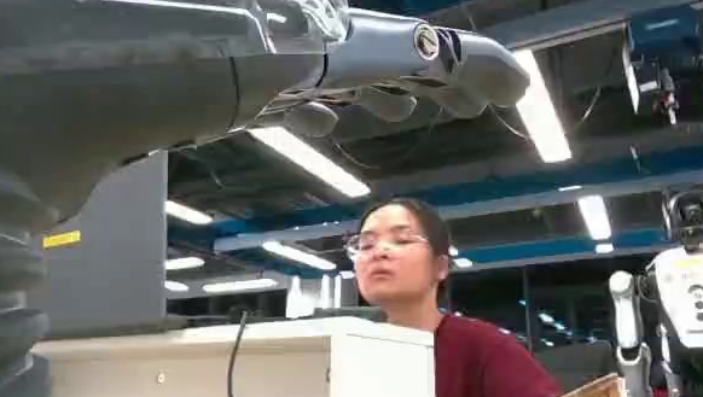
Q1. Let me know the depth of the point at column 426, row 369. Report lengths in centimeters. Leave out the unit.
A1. 62

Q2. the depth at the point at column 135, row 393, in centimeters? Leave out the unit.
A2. 88

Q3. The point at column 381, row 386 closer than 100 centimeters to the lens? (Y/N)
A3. Y

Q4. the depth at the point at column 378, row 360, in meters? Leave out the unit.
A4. 0.54

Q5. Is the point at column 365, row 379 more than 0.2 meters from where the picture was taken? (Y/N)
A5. Y

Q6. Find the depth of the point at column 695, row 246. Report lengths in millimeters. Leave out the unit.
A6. 1908

